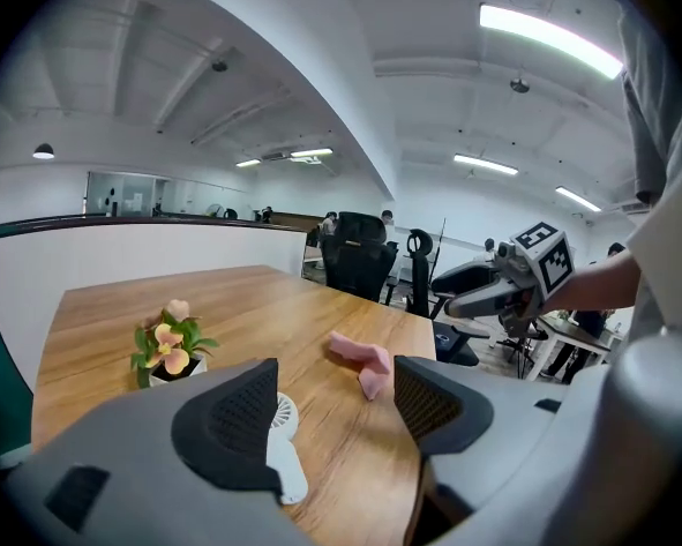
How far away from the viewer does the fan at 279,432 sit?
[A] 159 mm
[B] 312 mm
A
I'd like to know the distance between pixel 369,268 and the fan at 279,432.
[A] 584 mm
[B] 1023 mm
B
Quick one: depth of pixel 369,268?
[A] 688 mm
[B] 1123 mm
B
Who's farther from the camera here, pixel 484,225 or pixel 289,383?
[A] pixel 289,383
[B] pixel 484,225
B
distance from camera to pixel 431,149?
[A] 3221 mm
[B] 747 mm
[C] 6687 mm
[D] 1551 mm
A
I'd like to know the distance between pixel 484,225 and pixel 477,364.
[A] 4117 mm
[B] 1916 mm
A
